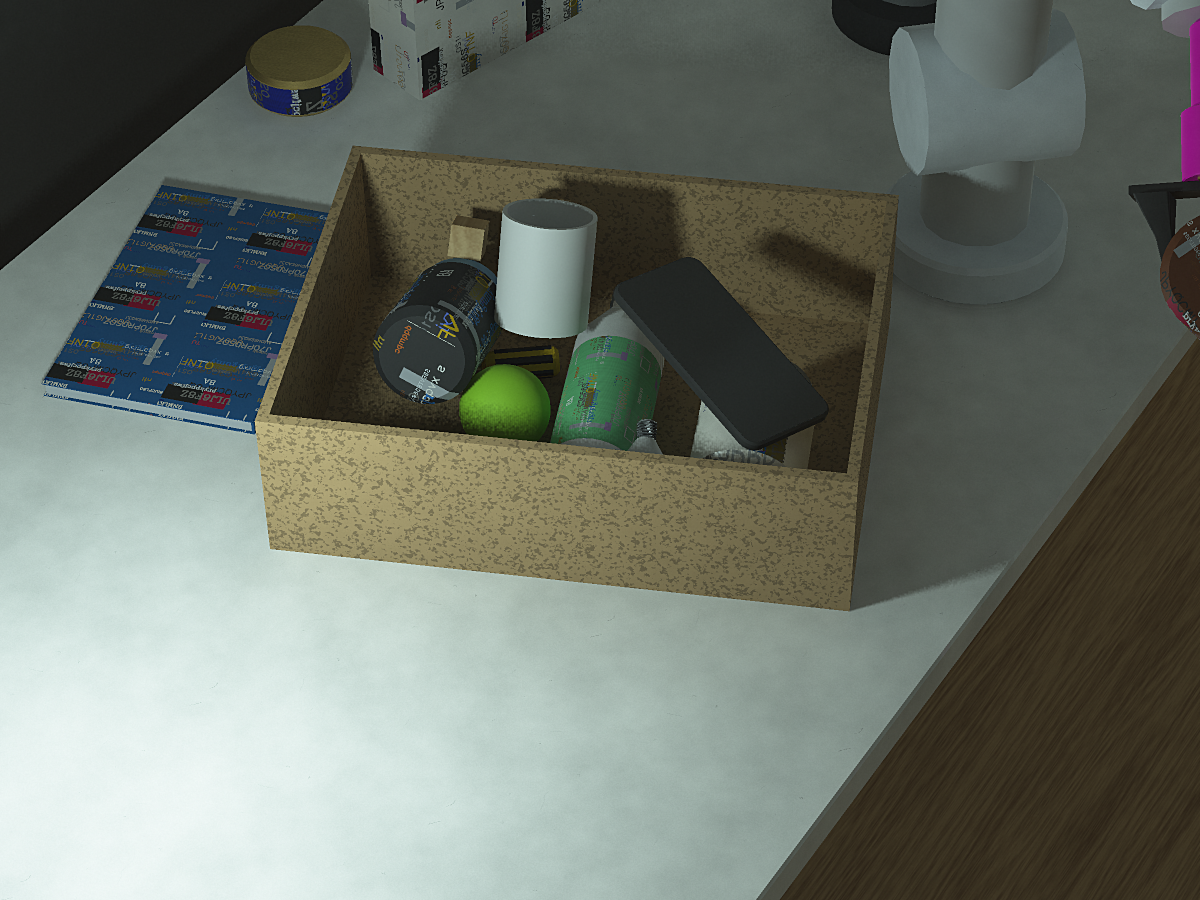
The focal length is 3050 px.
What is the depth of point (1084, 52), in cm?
251.1
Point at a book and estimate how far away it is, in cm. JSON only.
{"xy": [192, 311], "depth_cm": 226.7}
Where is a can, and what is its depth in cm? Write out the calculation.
Pixel: (299, 71)
Edge pixels: (247, 76), (351, 66)
Size in the image = √((351 − 247)² + (76 − 66)²) = 104 px
Actual size ≈ 8.3 cm
Depth = focal length × actual size / size in the image = 3050 × 8.3 / 104 = 243.4 cm
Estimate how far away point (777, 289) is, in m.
2.25
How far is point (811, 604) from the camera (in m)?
2.06
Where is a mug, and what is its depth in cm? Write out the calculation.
Pixel: (545, 268)
Edge pixels: (498, 264), (592, 272)
Size in the image = √((592 − 498)² + (272 − 264)²) = 94 px
Actual size ≈ 6.6 cm
Depth = focal length × actual size / size in the image = 3050 × 6.6 / 94 = 214.1 cm
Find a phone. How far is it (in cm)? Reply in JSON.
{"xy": [721, 353], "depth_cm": 208.7}
